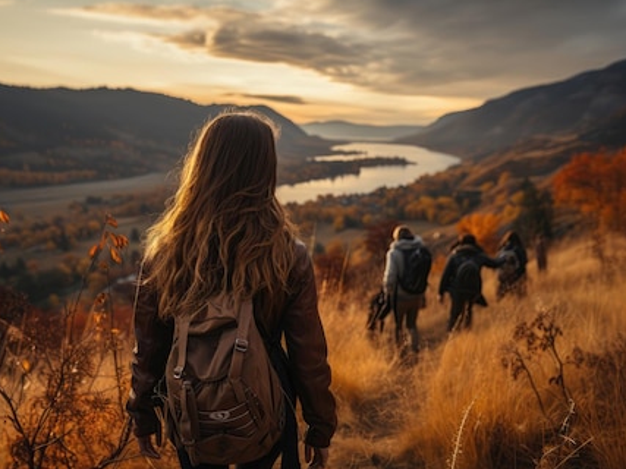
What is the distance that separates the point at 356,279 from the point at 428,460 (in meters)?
9.01

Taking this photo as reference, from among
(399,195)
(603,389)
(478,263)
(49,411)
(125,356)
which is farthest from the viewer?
(399,195)

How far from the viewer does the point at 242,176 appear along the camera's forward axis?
5.12 feet

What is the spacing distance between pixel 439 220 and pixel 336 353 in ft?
207

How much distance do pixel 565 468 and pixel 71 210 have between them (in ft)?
240

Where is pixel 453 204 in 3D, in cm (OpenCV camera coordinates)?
(2032, -424, 6900)

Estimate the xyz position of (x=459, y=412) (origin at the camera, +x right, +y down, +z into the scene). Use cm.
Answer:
(92, 113, 292)

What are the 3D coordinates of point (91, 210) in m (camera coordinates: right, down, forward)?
(-33.85, -3.67, 66.65)

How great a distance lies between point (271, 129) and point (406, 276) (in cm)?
457

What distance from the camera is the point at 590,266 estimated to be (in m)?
13.3

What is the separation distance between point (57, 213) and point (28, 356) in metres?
70.1

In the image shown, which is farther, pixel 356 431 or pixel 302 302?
pixel 356 431

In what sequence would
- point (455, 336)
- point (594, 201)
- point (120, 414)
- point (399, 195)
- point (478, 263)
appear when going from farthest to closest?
point (399, 195)
point (594, 201)
point (478, 263)
point (455, 336)
point (120, 414)

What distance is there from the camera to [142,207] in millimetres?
65164

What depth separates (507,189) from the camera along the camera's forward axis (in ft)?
236

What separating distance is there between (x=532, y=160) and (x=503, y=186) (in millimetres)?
11285

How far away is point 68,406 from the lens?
1983mm

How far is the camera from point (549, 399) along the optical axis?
3.07m

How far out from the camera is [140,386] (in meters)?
1.59

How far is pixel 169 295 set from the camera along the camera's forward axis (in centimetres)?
146

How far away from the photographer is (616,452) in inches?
90.4

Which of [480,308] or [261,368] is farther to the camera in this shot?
[480,308]

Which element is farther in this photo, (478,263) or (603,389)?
(478,263)
